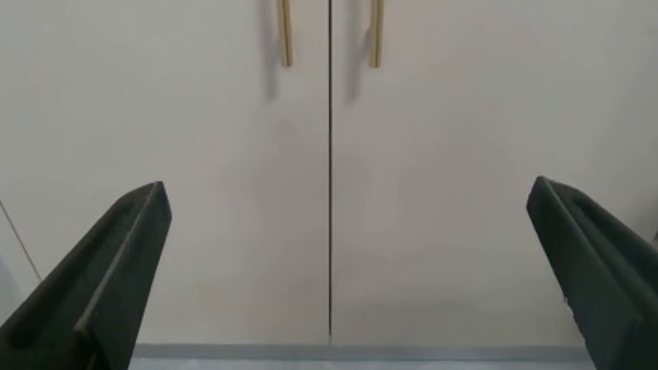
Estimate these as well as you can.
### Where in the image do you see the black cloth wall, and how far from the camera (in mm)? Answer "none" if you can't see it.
none

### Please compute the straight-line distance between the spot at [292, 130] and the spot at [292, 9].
~124 mm.

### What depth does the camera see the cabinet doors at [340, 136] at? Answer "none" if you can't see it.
~534 mm.

